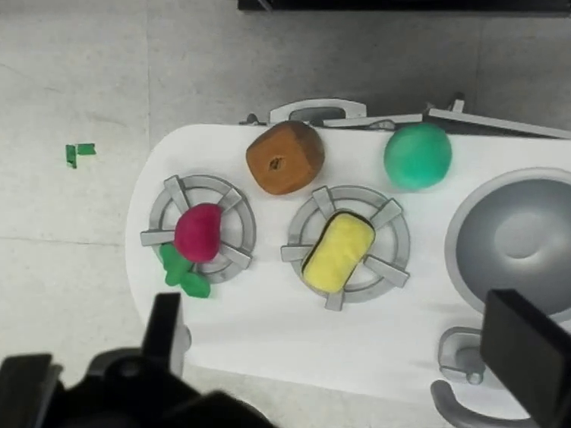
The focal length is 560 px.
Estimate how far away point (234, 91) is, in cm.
109.1
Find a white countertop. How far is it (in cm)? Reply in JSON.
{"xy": [282, 333], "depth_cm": 67.2}
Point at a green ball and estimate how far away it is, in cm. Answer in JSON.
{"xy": [417, 156], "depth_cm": 54.9}
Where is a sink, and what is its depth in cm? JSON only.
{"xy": [540, 236], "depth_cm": 57.5}
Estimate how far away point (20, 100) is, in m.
1.222
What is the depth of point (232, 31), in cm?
106.9
